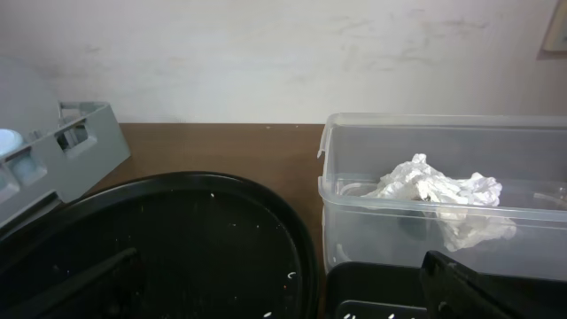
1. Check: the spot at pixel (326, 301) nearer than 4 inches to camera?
No.
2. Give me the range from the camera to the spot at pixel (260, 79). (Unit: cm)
59.7 centimeters.
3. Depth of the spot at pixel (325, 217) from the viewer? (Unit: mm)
248 millimeters.
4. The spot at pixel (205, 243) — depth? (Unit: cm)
33.1 centimeters.
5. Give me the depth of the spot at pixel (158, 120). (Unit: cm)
68.6 centimeters.
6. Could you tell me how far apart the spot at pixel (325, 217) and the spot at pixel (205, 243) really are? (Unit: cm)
15.7 centimeters.
